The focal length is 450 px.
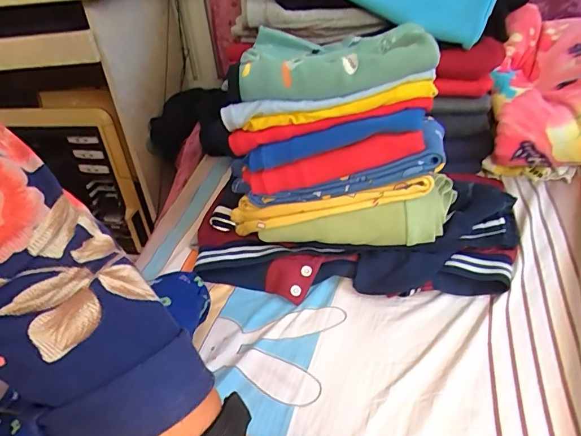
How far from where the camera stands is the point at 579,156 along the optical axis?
0.72 metres

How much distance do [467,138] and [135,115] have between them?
2.394ft

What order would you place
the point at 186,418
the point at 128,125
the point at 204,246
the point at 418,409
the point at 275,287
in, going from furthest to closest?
the point at 128,125
the point at 204,246
the point at 275,287
the point at 418,409
the point at 186,418

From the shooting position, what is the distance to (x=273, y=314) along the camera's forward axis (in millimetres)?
574

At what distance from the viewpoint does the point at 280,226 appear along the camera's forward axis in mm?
624

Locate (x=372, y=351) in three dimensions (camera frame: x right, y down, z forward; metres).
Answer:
(0.094, 0.154, 0.514)

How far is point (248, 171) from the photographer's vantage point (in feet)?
1.99

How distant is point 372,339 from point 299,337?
0.284ft

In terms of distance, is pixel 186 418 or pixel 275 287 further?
pixel 275 287

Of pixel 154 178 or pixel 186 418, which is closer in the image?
pixel 186 418

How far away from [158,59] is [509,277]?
95.0cm

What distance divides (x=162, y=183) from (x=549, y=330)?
2.814 ft

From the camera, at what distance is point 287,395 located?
477 millimetres

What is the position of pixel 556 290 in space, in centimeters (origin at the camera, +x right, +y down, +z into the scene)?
(34.1, 9.2, 57.2)

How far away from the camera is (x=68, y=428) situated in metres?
0.24

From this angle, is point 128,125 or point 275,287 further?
point 128,125

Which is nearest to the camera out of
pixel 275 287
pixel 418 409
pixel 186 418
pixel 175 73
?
pixel 186 418

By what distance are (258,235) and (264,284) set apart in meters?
0.07

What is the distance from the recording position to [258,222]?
0.62 metres

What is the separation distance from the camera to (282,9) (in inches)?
29.36

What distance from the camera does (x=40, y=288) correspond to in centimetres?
23.0

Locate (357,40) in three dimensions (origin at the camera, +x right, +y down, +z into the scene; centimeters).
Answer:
(9.9, -26.2, 65.9)

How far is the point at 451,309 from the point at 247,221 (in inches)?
11.60
